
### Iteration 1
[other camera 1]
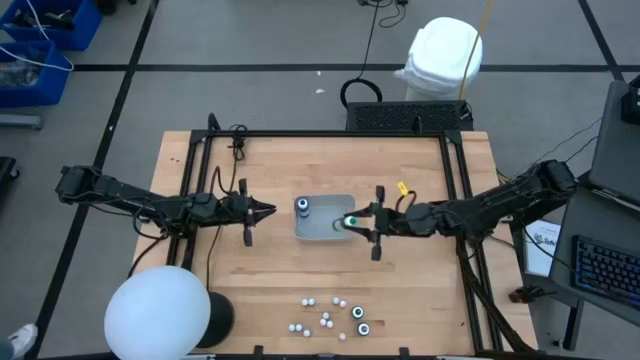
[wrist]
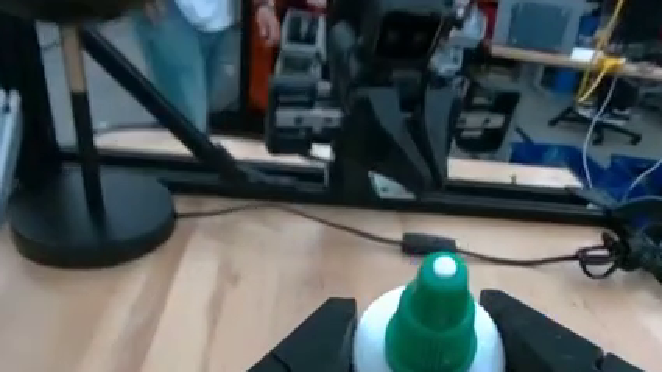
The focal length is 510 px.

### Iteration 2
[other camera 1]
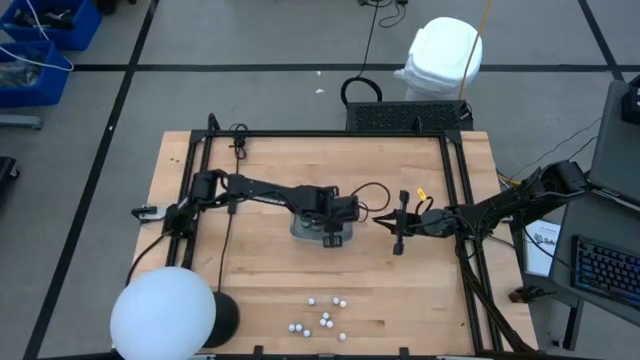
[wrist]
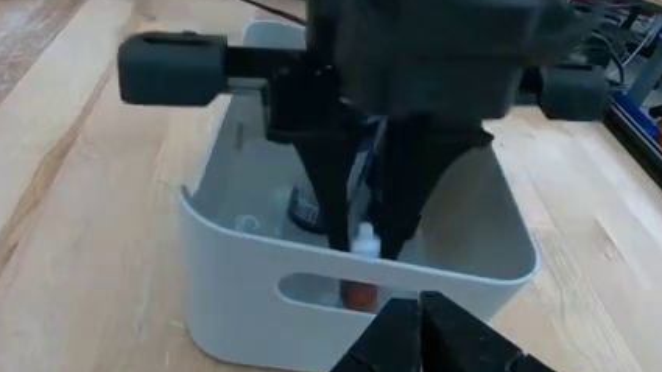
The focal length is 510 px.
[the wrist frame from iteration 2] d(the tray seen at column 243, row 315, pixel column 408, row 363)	0.13 m
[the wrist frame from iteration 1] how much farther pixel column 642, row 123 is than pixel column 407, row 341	3.51 m
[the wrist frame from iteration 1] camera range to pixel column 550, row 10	1.98 m
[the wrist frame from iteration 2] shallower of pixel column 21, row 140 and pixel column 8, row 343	Pixel column 8, row 343
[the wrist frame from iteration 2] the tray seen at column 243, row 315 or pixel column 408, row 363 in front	Pixel column 408, row 363
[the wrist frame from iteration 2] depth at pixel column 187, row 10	0.50 m
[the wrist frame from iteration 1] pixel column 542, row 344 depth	0.07 m
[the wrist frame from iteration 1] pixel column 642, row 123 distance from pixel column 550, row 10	2.16 m
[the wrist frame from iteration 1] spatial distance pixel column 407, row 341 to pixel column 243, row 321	0.38 m
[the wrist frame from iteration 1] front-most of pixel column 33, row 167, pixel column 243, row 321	Pixel column 243, row 321
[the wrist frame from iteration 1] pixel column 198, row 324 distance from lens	0.43 m
